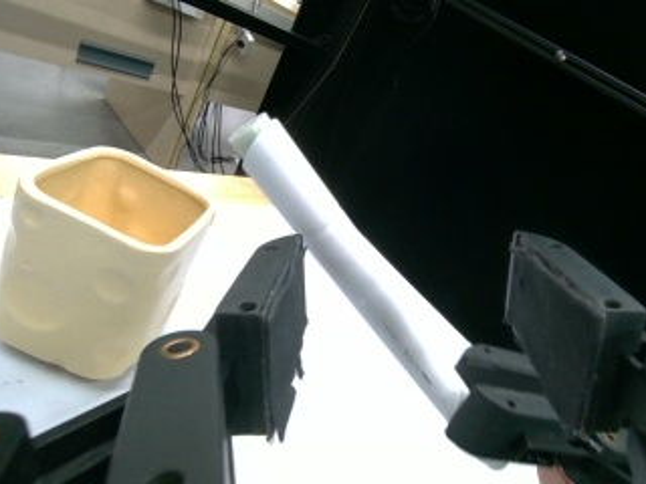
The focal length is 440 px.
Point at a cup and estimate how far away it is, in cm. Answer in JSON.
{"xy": [132, 257], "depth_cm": 21.5}
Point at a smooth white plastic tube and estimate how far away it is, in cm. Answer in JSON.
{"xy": [426, 345], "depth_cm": 13.2}
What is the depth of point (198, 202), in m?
0.279
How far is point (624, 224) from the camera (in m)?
1.064
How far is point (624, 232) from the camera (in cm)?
106.5
